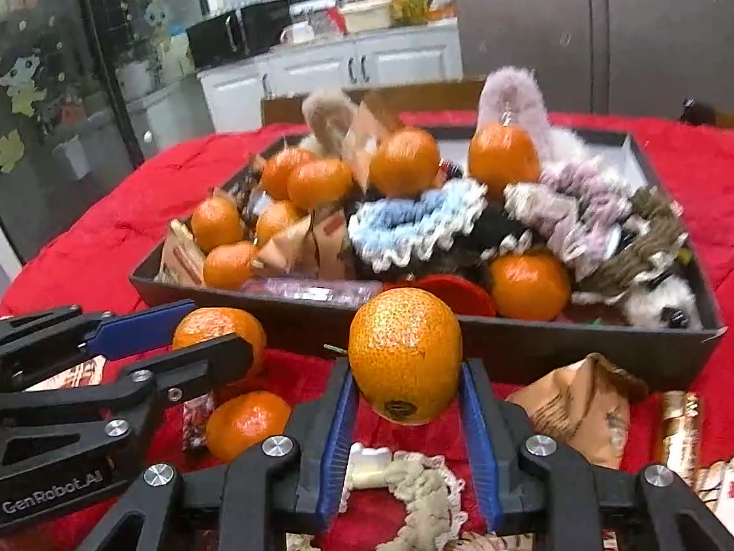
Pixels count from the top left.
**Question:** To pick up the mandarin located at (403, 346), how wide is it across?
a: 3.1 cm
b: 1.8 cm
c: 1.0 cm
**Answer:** a

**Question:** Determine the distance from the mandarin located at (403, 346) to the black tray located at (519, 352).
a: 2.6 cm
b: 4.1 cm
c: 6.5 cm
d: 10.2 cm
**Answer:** c

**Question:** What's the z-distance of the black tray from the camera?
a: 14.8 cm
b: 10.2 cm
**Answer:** a

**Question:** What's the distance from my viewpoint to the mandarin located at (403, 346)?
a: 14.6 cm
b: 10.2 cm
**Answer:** b

